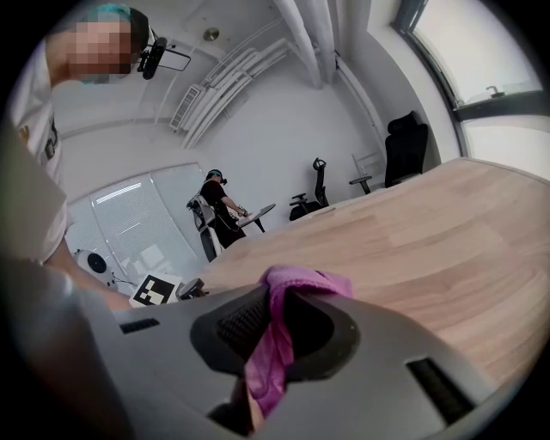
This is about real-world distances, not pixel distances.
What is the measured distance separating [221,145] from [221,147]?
0.036 meters

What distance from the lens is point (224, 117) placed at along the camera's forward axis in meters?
2.083

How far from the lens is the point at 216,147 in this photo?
2413 mm

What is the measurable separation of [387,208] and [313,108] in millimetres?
2057

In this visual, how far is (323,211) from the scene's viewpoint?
1.783ft

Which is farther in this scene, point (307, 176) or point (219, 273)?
point (307, 176)

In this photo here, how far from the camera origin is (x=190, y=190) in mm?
2186

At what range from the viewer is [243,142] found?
2160 millimetres

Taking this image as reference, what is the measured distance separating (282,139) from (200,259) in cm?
245.9

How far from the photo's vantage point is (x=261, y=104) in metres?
1.766

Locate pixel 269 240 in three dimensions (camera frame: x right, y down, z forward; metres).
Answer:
(-0.040, 0.093, 0.581)

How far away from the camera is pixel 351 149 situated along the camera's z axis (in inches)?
62.84

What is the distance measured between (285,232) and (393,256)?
42.2 cm

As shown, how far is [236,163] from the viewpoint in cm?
238.2

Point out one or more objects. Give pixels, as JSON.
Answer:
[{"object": "cloth", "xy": [273, 344]}]

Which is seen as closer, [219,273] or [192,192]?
[219,273]

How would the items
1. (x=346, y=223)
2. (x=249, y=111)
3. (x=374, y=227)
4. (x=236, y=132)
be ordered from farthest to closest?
(x=236, y=132) → (x=249, y=111) → (x=346, y=223) → (x=374, y=227)

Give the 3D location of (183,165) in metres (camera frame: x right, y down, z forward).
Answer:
(-1.897, -1.088, 2.148)
